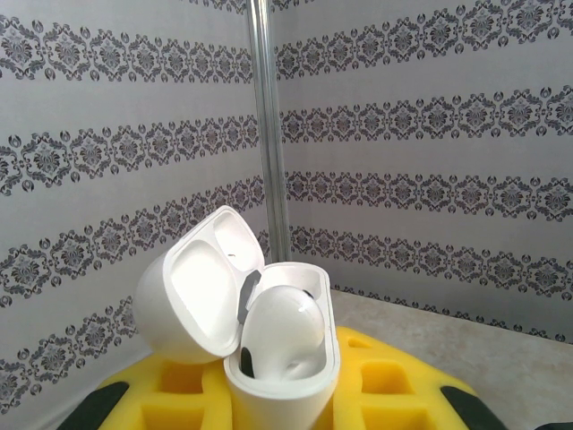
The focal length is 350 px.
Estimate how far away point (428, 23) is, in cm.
57.4
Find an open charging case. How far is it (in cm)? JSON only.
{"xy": [192, 300], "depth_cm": 6.6}
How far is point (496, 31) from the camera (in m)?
0.53
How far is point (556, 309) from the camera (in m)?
0.58
